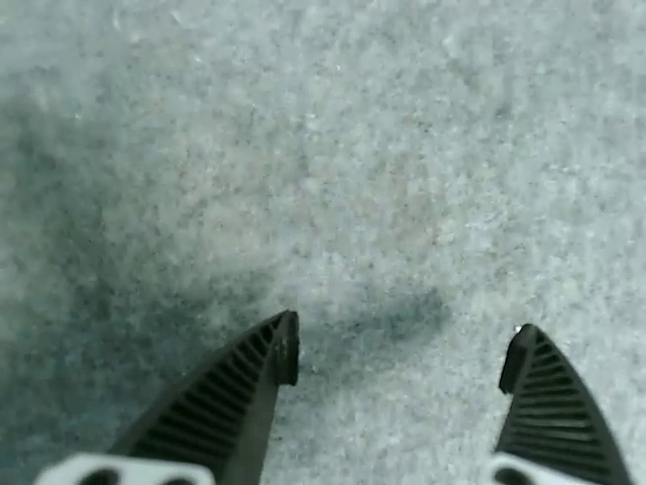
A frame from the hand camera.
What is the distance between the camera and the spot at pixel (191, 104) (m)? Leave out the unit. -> 0.150
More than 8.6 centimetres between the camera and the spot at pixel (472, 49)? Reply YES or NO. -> YES
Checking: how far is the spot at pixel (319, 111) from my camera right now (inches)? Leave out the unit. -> 5.9
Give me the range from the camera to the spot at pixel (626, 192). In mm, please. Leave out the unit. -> 148
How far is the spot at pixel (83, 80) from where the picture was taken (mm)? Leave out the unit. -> 151
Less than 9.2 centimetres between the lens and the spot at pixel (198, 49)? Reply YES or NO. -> NO
